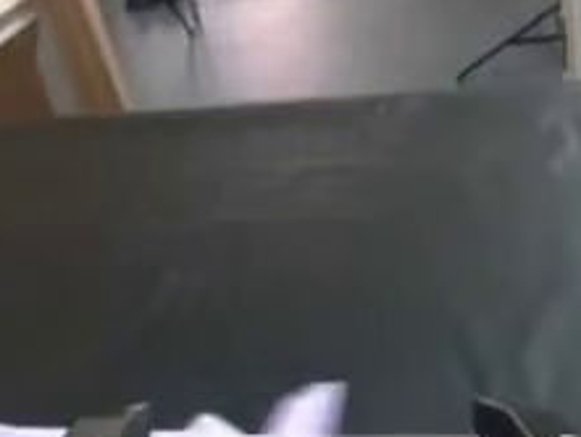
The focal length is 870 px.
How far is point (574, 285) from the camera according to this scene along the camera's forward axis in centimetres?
44.4

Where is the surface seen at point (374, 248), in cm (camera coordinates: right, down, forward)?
(4.8, 1.7, 50.7)

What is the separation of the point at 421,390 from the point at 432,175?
19.4 centimetres

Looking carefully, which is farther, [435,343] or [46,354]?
[46,354]

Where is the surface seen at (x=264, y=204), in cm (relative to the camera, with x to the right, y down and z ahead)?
(-1.8, -1.0, 57.4)

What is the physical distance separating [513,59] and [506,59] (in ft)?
0.085

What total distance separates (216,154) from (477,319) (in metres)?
0.280

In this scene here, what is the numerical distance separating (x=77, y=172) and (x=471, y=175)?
30.9 centimetres

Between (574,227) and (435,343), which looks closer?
(435,343)

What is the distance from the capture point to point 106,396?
44.8 centimetres

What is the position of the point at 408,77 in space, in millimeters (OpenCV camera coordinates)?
(359, -430, 2667)

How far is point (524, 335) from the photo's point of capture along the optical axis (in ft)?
1.376

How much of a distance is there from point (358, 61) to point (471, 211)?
7.859 feet

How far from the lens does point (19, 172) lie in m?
0.702

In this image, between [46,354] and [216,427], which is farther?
[46,354]

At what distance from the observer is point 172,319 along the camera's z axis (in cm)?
49.2

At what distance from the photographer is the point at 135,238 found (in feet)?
1.884

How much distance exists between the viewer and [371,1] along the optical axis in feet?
10.908

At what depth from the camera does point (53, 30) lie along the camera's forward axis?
1.377 meters

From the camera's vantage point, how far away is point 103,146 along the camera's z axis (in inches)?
27.81
